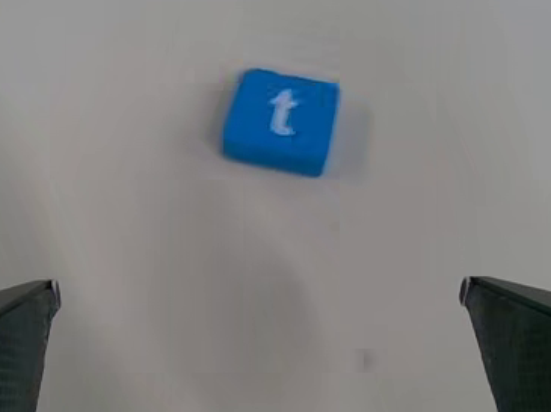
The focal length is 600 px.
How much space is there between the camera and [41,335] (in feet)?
0.307

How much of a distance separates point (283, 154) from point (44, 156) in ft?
0.234

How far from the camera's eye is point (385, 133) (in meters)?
0.181

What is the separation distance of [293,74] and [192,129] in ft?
0.118

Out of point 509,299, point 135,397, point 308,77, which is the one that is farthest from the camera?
point 308,77

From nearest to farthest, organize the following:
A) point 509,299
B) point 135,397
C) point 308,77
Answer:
point 509,299, point 135,397, point 308,77

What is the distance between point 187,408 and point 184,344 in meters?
0.016

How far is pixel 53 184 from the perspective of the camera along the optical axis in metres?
0.170

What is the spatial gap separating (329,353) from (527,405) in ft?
0.215

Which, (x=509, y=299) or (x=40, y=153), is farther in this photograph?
(x=40, y=153)

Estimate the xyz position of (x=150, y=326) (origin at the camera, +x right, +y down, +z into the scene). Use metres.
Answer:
(-0.031, 0.030, 0.145)

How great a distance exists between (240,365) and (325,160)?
2.49 inches

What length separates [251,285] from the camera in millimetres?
154

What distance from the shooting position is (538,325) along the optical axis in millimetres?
80

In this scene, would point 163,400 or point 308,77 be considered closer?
point 163,400

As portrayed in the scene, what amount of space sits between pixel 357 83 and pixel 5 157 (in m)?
0.110

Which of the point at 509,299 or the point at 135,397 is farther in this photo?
the point at 135,397

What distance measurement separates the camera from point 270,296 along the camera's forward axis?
0.499 ft

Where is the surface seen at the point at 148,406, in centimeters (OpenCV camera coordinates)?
(-2.9, 4.7, 13.4)

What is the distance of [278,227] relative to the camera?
16.3cm

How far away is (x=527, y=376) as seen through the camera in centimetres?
8.2

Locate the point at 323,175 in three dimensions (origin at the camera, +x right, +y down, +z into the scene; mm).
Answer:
(14, -8, 173)

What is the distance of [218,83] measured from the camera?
19.0 cm
